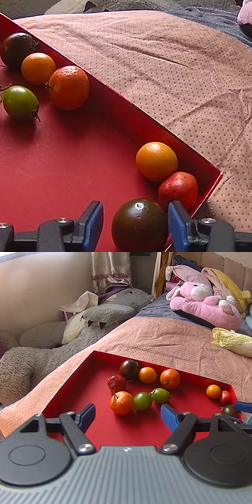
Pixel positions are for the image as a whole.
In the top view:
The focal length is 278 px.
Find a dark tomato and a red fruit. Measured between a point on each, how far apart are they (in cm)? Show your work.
Dark tomato: at (139, 228), depth ≈ 13.5 cm
Red fruit: at (178, 189), depth ≈ 19.2 cm
Difference across the image ≈ 3.0 cm
Depth difference = 19.2 - 13.5 = 5.7 cm
Straight-line distance = √(difference across the image² + depth difference²) = √(3.0² + 5.7²) = 6.4 cm
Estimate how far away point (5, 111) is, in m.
0.23
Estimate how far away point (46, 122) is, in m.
0.23
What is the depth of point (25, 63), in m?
0.25
